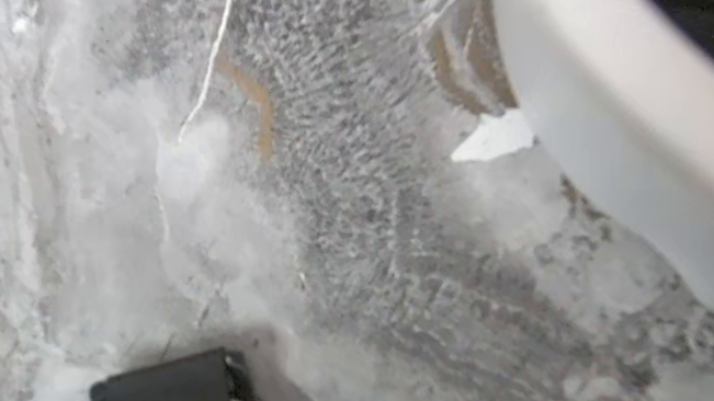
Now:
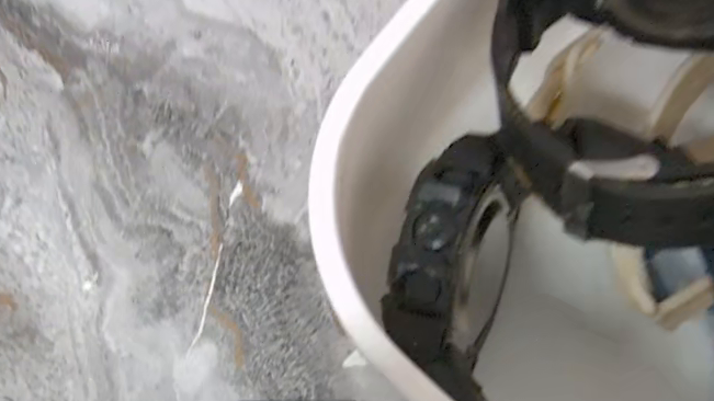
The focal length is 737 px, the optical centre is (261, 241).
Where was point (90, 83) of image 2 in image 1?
out of view
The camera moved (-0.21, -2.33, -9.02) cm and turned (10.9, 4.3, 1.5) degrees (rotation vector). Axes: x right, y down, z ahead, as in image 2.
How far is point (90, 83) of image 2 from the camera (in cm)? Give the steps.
Match in image 1: out of view, so can't triangulate
Depth by eye ≈ 25.1 cm
